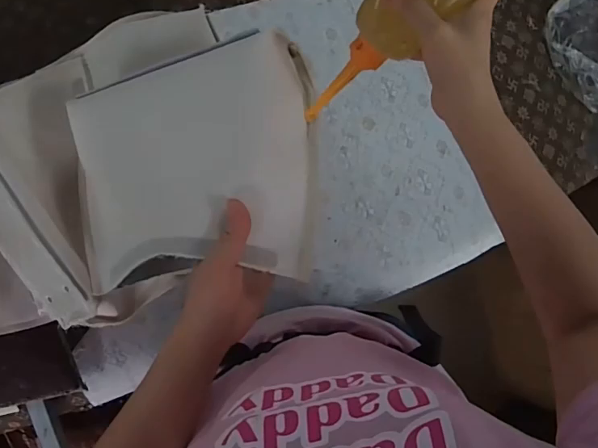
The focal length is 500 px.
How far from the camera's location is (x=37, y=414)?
0.57 metres

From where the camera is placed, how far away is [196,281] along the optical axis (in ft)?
1.23

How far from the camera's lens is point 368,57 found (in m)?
0.38

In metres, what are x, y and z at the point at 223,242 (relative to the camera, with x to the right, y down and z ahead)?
(-0.056, 0.014, 0.371)

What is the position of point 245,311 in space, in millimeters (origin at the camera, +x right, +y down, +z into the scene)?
(-43, 72, 403)

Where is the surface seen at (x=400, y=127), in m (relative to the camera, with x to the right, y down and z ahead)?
(0.147, -0.134, 0.694)

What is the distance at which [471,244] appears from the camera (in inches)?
28.00

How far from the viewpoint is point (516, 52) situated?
2.411 ft

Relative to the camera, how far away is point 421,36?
32.8 cm

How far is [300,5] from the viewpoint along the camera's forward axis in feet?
2.22

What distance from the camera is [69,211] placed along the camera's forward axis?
525 millimetres

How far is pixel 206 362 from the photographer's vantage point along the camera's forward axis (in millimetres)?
389

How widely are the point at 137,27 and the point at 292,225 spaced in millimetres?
326
